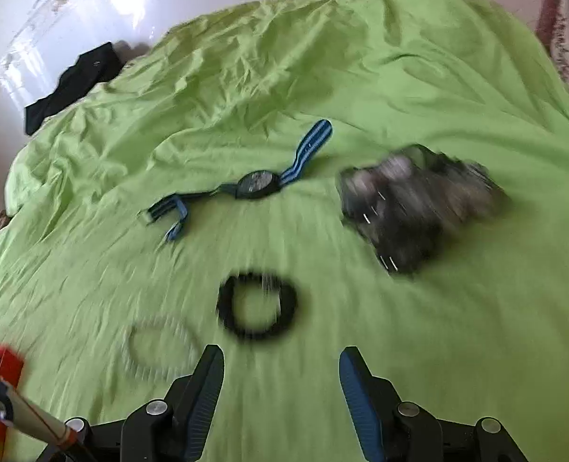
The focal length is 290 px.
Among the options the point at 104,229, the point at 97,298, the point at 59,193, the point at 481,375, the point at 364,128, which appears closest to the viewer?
the point at 481,375

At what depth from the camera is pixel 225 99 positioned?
336 mm

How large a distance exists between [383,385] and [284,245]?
5.56 inches

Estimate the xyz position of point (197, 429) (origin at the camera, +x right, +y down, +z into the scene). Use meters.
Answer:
(-0.026, 0.057, 0.067)

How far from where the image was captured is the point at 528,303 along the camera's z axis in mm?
118

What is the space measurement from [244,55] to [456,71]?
9.62 inches

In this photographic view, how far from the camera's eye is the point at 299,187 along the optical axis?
263 millimetres

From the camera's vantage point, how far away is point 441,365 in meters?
0.115

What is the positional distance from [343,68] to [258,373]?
13.00 inches

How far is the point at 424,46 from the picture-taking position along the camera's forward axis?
226mm

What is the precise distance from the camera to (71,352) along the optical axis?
0.613ft

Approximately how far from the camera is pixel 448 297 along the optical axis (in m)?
0.140

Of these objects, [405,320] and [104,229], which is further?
[104,229]

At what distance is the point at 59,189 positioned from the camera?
0.413 meters

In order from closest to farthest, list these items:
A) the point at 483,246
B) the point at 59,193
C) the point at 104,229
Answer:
the point at 483,246 → the point at 104,229 → the point at 59,193

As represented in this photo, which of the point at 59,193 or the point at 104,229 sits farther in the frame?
the point at 59,193

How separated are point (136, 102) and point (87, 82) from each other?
29.6 centimetres

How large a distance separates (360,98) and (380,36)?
0.087 m

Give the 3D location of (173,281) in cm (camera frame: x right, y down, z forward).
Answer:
(-8.9, 3.9, 21.6)

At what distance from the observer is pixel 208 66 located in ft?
1.068

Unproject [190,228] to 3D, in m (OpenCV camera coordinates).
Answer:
(-0.087, -0.004, 0.260)

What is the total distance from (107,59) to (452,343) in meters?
0.753
